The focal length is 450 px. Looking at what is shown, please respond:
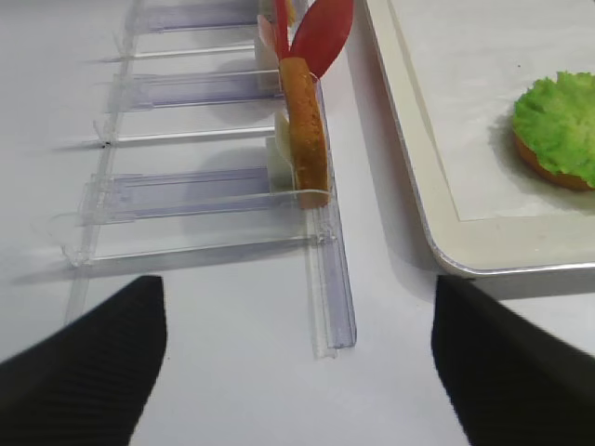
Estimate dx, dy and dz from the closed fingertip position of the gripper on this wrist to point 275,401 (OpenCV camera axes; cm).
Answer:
(-1.5, 9.5, 16.0)

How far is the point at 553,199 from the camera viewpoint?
351 millimetres

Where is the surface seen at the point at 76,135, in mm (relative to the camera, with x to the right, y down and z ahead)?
(-194, -58, 401)

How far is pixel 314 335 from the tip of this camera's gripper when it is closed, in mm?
191

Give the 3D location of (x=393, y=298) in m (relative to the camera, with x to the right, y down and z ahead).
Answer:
(0.066, 0.067, 0.316)

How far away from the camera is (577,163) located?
1.095 feet

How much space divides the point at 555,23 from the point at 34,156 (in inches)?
20.26

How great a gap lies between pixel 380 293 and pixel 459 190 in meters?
0.106

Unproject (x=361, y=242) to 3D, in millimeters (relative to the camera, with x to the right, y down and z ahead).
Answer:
(47, 30, 340)

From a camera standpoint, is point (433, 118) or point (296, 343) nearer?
point (296, 343)

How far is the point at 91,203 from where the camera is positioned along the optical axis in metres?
0.362

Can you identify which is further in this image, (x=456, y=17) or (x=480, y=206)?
(x=456, y=17)

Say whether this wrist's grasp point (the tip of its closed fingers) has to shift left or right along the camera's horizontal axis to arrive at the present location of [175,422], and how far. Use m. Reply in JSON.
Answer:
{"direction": "left", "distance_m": 0.075}

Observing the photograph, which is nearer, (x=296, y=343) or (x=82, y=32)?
(x=296, y=343)

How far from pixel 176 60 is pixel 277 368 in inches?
12.34

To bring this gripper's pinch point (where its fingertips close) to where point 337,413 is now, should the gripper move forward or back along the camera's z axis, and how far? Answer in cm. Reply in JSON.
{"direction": "forward", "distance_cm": 15.6}

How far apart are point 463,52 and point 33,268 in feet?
1.376

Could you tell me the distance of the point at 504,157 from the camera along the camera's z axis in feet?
1.232

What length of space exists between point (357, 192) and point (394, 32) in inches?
7.46

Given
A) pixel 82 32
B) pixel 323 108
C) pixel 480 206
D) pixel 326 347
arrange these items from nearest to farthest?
pixel 326 347, pixel 480 206, pixel 323 108, pixel 82 32

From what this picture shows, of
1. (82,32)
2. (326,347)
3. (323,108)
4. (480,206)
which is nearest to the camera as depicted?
(326,347)

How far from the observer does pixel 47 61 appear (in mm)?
453

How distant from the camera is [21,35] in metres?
0.474

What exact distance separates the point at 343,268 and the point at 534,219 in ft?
0.477

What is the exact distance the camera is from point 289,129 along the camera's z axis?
0.282m

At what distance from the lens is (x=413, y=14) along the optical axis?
48.0 centimetres

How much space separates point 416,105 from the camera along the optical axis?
0.395 metres
